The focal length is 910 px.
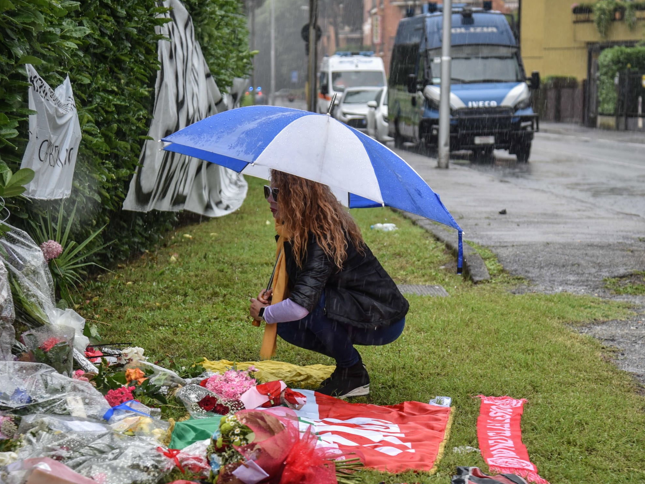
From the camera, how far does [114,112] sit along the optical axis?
7.58 m

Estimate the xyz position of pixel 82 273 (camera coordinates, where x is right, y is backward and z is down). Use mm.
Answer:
(-1912, -7172, 249)

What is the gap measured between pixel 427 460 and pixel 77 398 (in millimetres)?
1658

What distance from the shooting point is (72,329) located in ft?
16.0

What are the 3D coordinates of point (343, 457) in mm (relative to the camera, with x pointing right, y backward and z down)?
(92, -3965, 947)

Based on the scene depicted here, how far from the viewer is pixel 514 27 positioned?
73.4 feet

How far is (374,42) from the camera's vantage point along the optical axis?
73.7 meters

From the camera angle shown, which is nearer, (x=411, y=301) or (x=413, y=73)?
(x=411, y=301)

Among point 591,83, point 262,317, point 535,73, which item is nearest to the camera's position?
point 262,317

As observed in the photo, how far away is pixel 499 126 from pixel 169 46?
40.4 ft

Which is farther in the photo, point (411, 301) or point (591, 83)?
point (591, 83)

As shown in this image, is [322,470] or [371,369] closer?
[322,470]

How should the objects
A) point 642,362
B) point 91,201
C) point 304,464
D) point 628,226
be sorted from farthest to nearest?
point 628,226
point 91,201
point 642,362
point 304,464

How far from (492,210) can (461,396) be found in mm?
7503

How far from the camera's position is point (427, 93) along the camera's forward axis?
66.2 feet

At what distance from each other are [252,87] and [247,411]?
31.4 meters

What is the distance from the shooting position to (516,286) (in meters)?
7.99

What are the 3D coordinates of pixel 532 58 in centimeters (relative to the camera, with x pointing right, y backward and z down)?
(1050, -4626, -915)

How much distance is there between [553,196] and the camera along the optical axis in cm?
1418

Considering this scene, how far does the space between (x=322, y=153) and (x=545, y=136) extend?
2711 centimetres

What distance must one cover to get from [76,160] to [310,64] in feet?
62.9

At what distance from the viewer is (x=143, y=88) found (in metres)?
8.17

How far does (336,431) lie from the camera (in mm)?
4415
